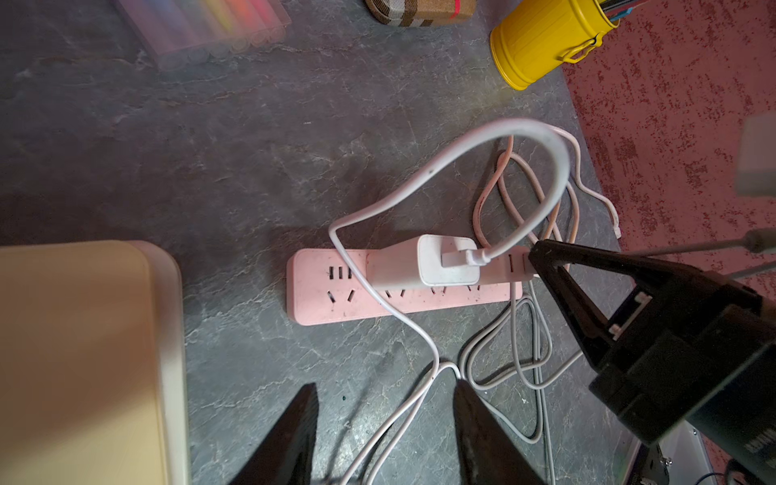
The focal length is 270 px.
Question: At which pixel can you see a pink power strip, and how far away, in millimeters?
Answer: (318, 295), 169 millimeters

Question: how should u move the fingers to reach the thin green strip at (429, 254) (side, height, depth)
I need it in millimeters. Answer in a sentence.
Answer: I'd need a view that shows the thin green strip, and this one doesn't.

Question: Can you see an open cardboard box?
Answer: nope

